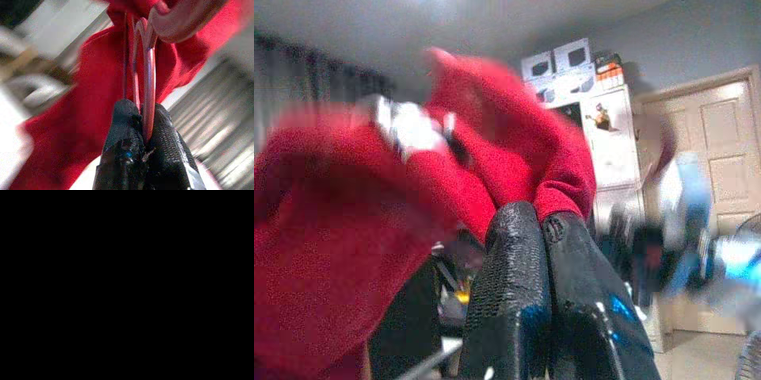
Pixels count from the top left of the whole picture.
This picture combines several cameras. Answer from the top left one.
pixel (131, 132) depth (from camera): 6.2 centimeters
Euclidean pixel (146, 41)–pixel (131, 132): 3.8 centimeters
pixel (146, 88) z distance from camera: 6.6 centimeters
